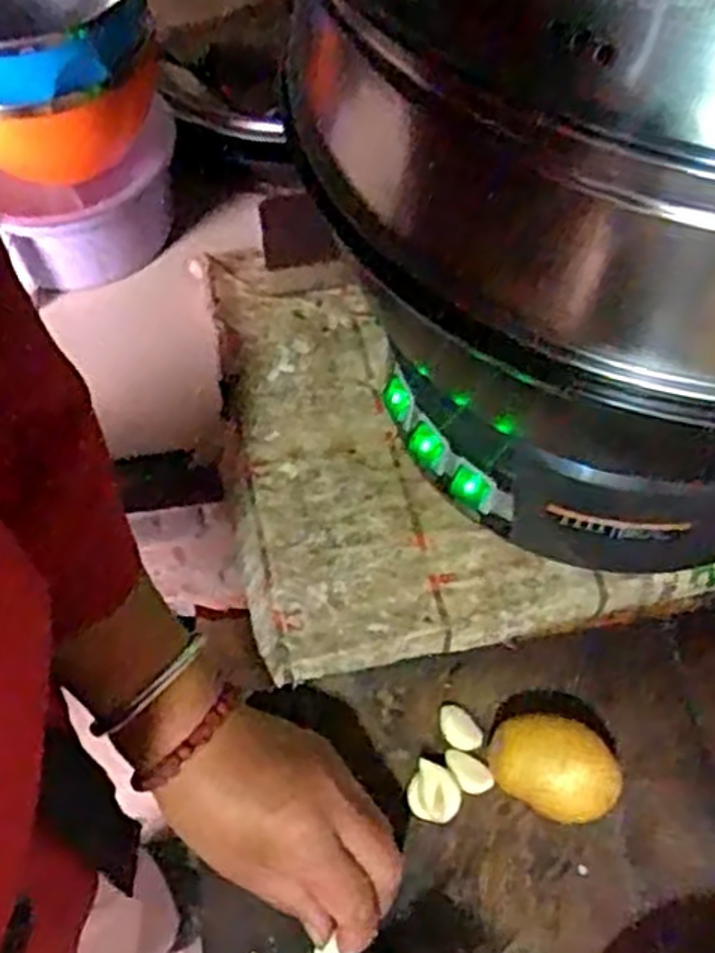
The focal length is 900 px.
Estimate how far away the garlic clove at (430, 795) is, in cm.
47.3
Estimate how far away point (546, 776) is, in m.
0.44
